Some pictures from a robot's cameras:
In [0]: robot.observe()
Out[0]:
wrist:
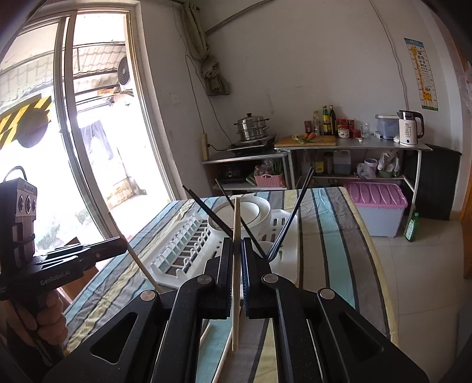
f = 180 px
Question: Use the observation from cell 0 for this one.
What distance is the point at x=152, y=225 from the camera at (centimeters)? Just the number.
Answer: 60.0

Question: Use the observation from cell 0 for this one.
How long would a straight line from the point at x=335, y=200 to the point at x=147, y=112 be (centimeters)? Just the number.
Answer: 124.6

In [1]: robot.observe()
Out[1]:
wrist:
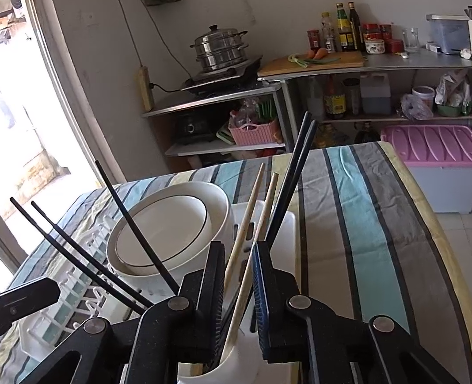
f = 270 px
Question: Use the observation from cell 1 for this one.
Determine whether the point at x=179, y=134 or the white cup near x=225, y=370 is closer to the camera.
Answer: white cup near x=225, y=370

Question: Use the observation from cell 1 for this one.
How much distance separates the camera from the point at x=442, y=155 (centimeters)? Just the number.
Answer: 84.1

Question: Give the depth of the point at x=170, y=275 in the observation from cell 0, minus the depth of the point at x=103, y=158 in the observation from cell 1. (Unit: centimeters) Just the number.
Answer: -81.1

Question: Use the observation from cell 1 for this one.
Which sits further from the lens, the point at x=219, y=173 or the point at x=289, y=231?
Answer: point at x=219, y=173

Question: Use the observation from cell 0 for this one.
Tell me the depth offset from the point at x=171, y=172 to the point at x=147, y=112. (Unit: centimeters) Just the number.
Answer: -23.0

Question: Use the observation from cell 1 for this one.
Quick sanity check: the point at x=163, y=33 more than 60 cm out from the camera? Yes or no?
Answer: yes

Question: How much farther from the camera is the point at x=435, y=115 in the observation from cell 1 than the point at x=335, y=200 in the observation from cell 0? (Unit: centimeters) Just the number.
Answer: 49.8

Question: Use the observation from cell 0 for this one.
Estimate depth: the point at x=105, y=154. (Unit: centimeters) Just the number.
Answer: 202.7

